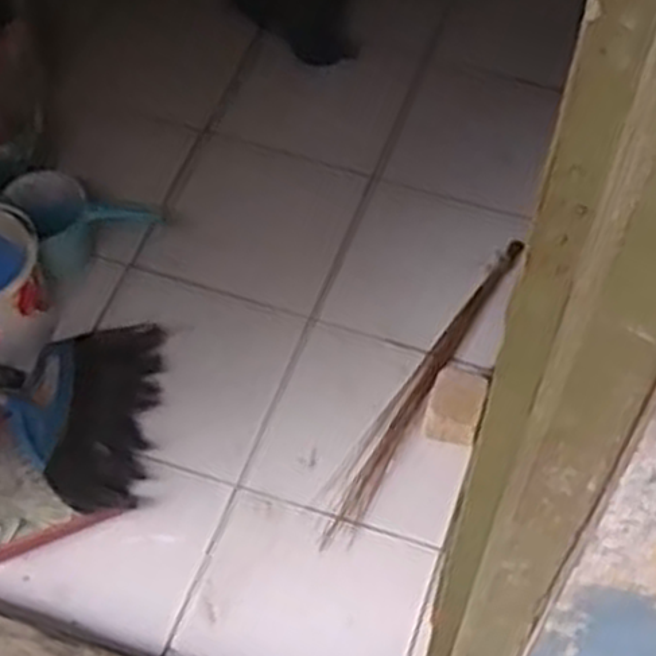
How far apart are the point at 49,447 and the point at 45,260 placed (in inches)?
12.57

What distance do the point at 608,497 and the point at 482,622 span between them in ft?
0.891

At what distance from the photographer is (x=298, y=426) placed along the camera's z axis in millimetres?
1697

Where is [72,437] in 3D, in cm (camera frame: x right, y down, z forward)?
(-38.9, 16.8, 163.7)

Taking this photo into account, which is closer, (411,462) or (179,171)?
(411,462)

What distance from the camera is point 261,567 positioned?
1.575 meters

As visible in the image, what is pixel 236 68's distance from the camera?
6.904 feet

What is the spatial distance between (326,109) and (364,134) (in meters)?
0.089

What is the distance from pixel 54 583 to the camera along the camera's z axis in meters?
1.559

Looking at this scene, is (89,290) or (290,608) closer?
(290,608)

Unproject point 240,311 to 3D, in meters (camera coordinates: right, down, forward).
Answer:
(-0.149, -0.026, 1.844)

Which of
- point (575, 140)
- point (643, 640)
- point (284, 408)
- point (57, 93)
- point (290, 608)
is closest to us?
point (575, 140)

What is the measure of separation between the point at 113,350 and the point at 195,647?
0.501m

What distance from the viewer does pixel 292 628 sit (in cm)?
152.7

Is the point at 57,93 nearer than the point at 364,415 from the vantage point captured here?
No

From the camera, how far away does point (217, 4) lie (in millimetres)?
2114

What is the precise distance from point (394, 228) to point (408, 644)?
0.767m

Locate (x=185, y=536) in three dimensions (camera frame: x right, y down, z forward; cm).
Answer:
(-21.3, 31.3, 159.0)

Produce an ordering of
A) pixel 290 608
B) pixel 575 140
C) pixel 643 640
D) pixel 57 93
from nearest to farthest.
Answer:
pixel 575 140 < pixel 643 640 < pixel 290 608 < pixel 57 93

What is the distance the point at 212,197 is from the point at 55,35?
387 millimetres

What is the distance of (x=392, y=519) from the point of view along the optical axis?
5.225 ft

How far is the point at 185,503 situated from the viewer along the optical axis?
1.616 metres

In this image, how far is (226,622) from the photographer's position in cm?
153.7
